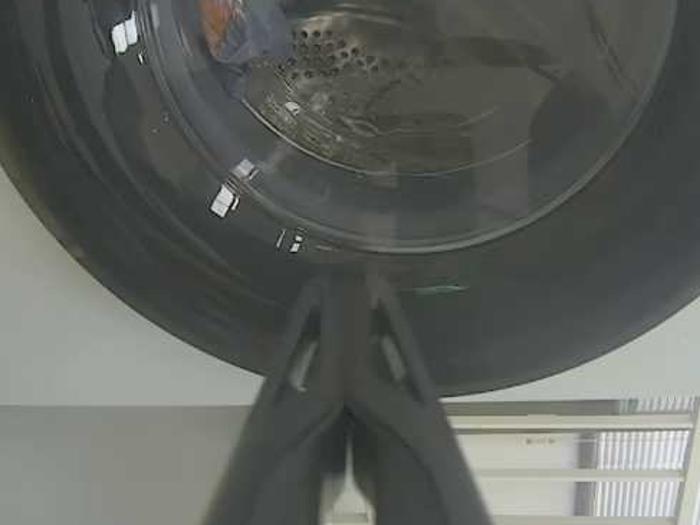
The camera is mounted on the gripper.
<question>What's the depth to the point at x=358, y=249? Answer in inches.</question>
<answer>17.8in</answer>
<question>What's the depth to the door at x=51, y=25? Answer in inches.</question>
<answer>14.9in</answer>
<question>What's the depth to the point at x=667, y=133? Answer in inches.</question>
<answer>15.1in</answer>
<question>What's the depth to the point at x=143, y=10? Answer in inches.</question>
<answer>15.4in</answer>
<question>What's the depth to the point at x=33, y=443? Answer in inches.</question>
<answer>33.1in</answer>
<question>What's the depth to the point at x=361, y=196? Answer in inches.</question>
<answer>17.6in</answer>
